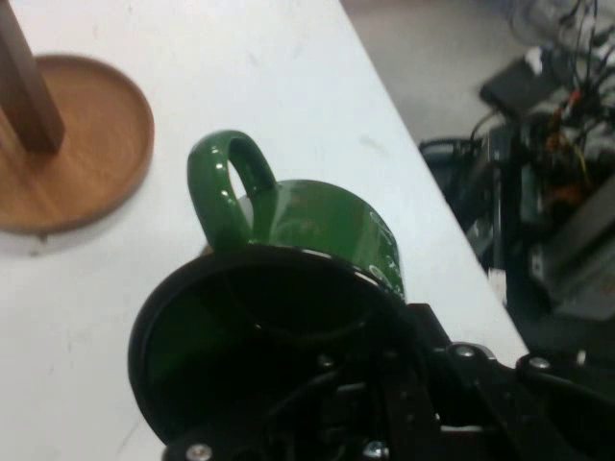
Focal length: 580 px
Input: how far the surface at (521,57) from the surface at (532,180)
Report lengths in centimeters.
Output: 68.0
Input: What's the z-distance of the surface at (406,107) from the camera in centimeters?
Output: 120.3
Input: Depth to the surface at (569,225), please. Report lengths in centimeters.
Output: 65.7
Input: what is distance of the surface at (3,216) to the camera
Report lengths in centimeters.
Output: 36.3
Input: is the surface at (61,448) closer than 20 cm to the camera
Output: no
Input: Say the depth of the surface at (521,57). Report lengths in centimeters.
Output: 128.5
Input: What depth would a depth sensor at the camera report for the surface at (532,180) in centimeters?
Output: 71.6
